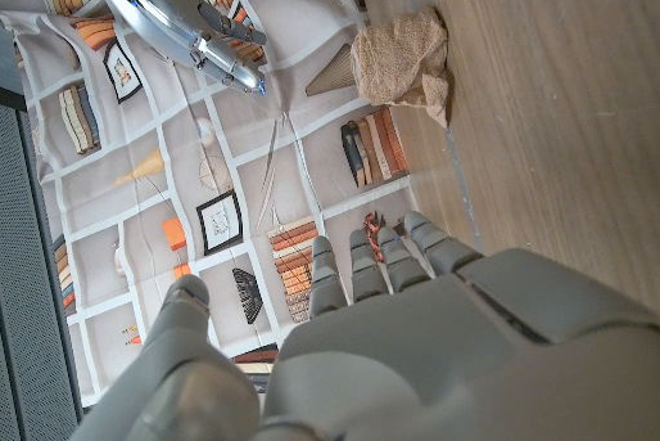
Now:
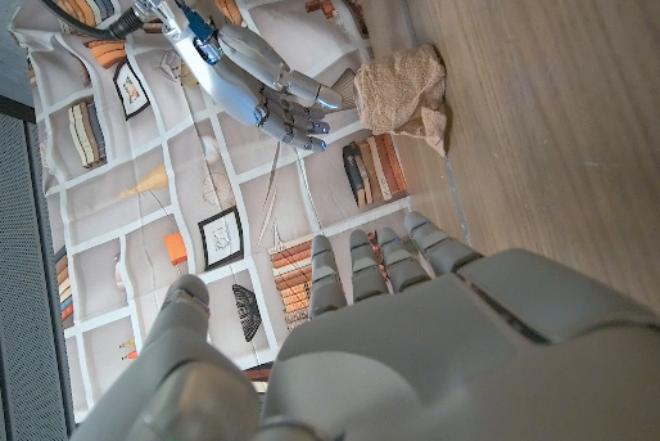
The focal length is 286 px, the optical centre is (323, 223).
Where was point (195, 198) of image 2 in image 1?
[193, 182]
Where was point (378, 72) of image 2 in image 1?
[376, 38]
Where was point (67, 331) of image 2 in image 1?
[70, 318]
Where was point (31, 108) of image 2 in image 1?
[22, 96]
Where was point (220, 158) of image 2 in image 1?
[216, 141]
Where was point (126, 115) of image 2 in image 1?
[118, 98]
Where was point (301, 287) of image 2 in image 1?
[301, 269]
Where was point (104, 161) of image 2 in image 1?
[98, 147]
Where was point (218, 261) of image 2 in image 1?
[217, 246]
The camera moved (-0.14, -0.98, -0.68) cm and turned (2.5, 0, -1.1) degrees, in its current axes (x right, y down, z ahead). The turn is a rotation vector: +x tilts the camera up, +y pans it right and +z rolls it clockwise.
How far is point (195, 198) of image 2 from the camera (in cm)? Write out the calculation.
In image 1: (193, 182)
Lens distortion: small
Corrected for the turn = (193, 182) rotated by (-2.5, 0, 1.1) degrees = (194, 192)
Disparity in y = 192 - 198 = -6 px, too small to triangulate
Depth ≈ 64.3 cm
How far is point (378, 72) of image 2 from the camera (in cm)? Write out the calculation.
In image 1: (376, 38)
Lens distortion: small, but non-square pixels can throw off triangulation
Depth ≈ 26.8 cm
